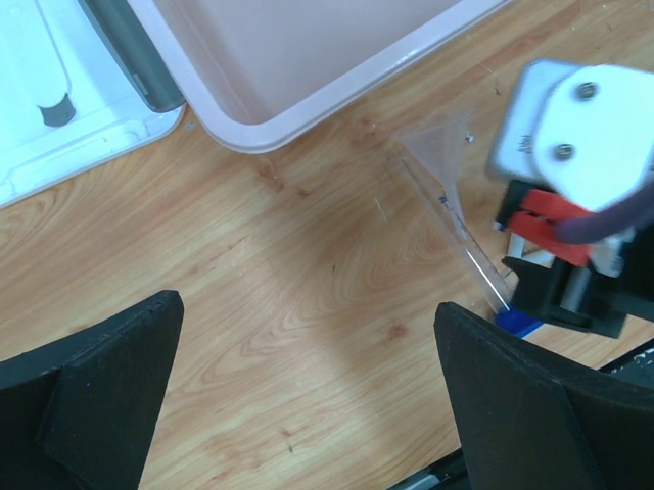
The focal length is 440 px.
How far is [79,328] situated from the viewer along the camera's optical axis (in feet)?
1.232

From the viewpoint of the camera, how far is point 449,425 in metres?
0.380

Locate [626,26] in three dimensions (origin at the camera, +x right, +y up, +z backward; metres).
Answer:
(0.242, 0.177, -0.365)

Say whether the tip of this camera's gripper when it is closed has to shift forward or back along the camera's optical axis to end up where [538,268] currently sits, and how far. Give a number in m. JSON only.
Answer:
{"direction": "forward", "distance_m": 0.043}

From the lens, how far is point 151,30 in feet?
0.728

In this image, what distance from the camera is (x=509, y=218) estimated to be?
15.2 centimetres

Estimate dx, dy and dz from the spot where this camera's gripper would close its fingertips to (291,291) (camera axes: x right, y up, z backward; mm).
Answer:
(-23, -20, -226)

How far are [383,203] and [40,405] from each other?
0.321 metres

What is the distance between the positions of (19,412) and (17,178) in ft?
1.241

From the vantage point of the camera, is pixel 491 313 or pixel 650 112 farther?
pixel 491 313

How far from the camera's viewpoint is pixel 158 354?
0.414 feet

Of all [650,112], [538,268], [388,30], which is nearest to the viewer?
[650,112]

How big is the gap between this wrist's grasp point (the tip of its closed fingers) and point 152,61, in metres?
0.171

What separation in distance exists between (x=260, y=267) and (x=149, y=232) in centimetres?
10.0

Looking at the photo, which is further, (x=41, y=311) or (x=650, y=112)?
(x=41, y=311)

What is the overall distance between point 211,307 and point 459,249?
216mm

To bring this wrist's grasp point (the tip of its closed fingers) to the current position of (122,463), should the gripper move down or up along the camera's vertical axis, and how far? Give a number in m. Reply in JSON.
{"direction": "down", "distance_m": 0.033}

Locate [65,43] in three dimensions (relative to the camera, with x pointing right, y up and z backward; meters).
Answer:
(-0.222, 0.171, -0.363)

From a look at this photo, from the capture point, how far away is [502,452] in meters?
0.097

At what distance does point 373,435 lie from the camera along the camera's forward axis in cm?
38.0

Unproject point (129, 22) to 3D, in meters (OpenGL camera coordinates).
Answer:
(-0.105, 0.118, -0.229)

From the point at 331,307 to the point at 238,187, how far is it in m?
0.129

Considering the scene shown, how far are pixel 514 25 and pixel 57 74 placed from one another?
15.08 inches

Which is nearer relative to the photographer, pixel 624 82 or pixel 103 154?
pixel 624 82

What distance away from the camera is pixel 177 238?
1.222ft

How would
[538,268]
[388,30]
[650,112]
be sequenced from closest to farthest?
[650,112], [538,268], [388,30]

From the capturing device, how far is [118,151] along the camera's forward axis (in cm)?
35.8
